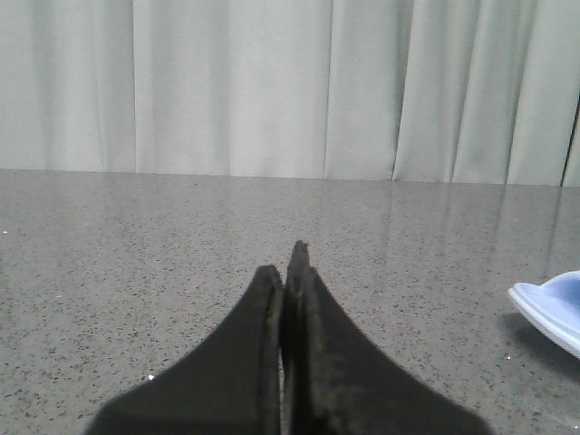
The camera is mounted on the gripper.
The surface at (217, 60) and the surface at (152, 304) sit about 47 centimetres from each other.
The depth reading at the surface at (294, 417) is 9 centimetres.
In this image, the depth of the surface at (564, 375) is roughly 28 centimetres.
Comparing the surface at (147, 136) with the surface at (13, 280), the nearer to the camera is the surface at (13, 280).
